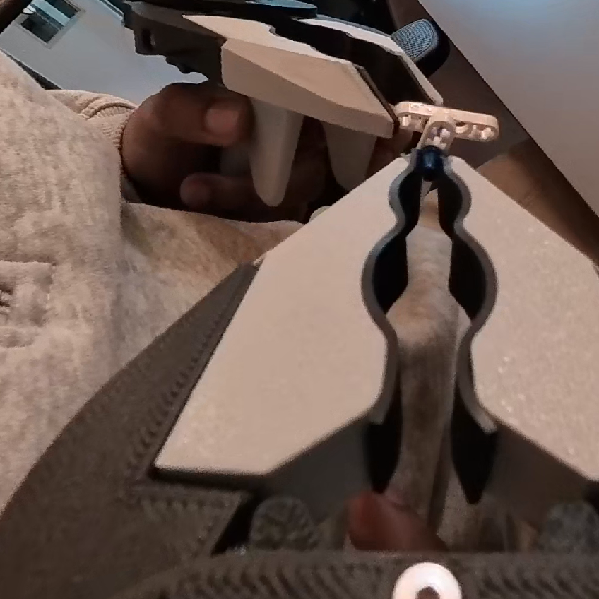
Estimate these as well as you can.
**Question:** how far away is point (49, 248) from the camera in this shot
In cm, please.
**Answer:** Around 17.2cm

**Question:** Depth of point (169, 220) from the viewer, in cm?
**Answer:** Around 22.3cm

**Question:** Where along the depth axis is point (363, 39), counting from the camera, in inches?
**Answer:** Around 7.2in

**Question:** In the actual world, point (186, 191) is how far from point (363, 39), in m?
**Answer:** Around 0.098m

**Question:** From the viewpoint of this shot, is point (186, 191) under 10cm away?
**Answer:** No

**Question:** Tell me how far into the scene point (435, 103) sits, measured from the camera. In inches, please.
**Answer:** Around 6.1in

